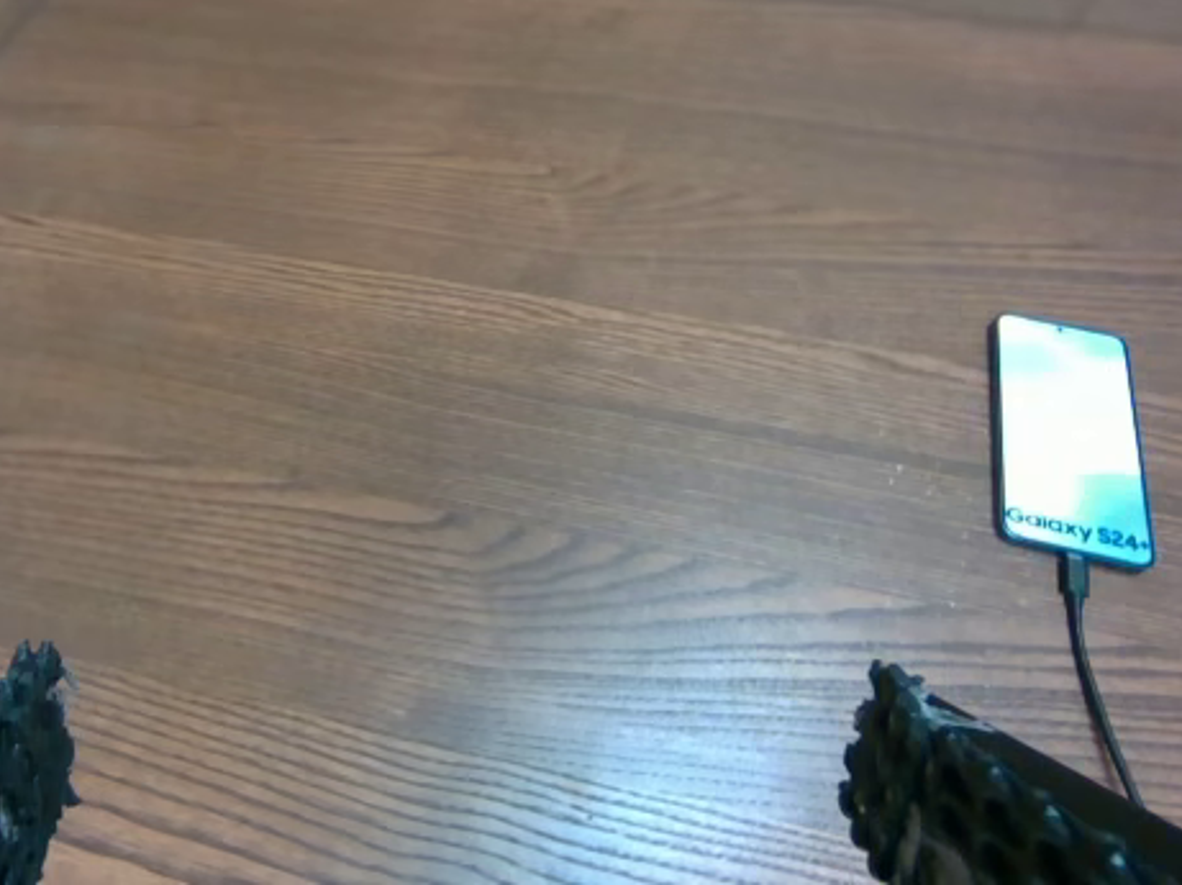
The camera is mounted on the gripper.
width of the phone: 82 mm.
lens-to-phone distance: 458 mm.
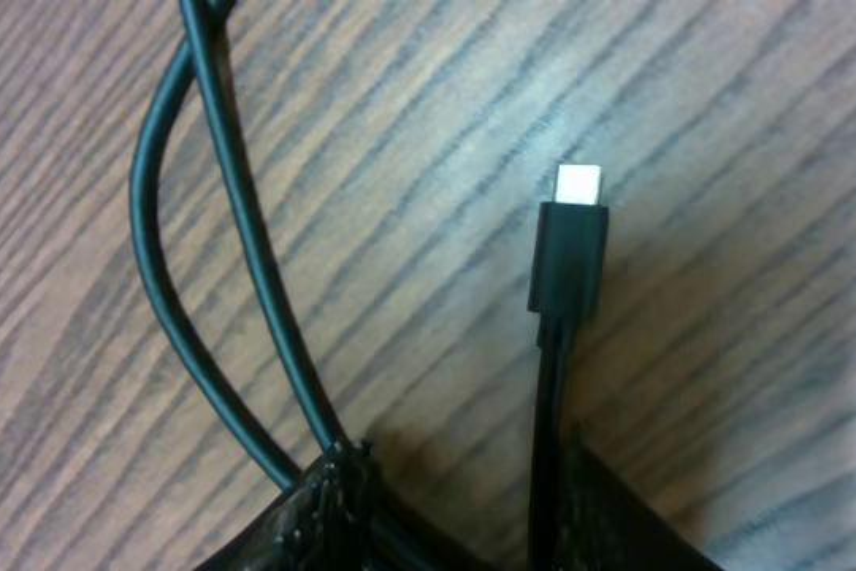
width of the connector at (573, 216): 12 mm.
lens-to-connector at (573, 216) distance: 93 mm.
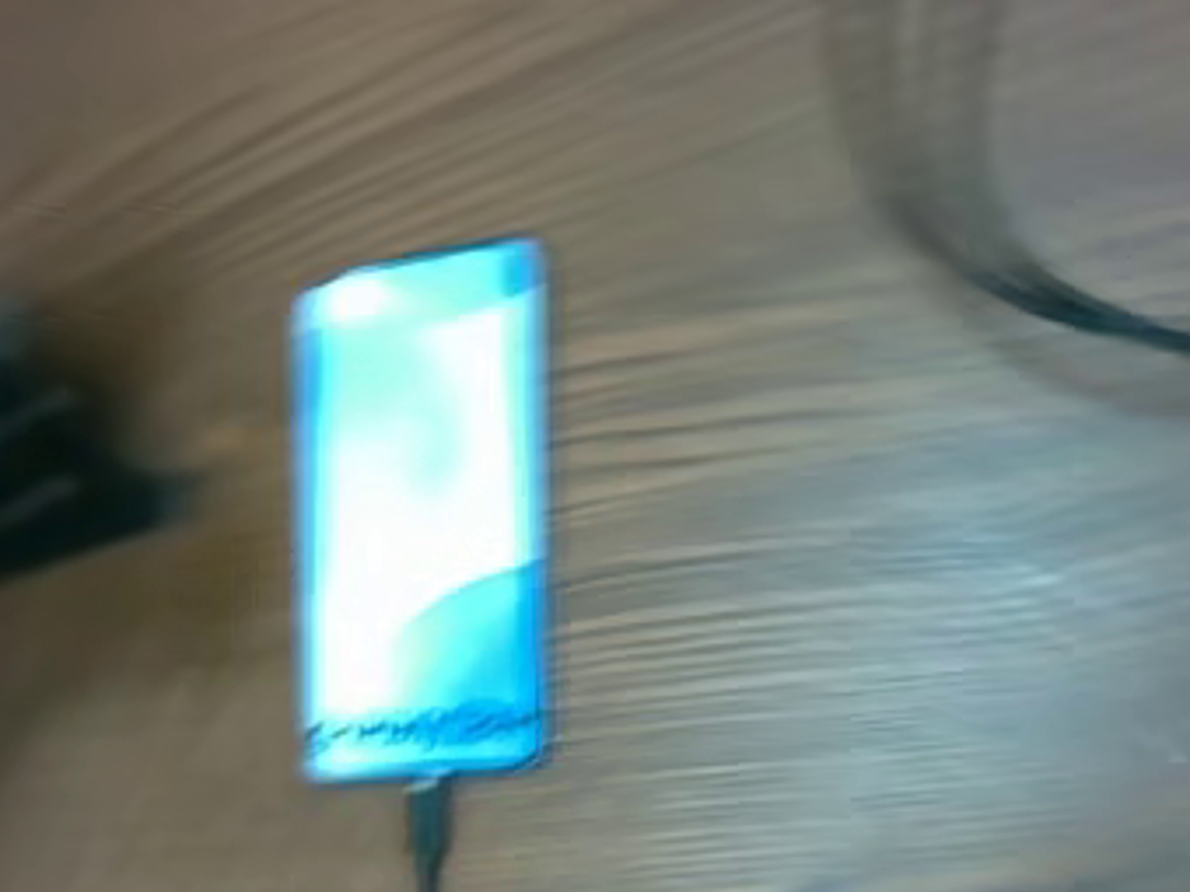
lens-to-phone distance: 349 mm.
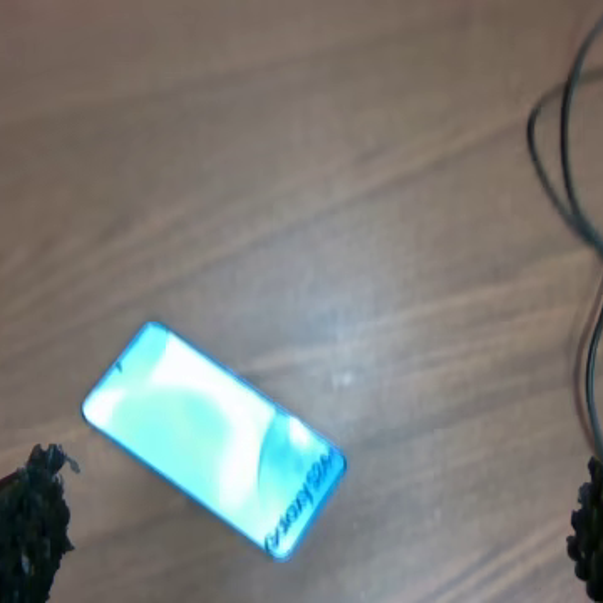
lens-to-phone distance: 337 mm.
